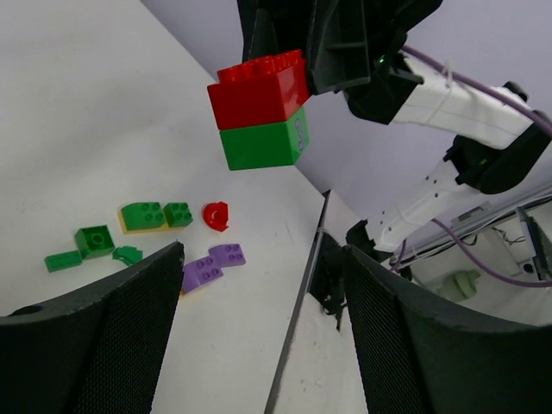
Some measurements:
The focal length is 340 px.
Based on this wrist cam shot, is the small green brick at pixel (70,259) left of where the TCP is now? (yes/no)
yes
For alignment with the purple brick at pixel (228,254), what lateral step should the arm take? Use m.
left: 0.07 meters
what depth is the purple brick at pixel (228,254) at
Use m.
~0.53 meters
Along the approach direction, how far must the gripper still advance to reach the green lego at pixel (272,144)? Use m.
~0.03 meters
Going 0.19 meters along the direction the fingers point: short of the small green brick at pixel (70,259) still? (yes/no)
no
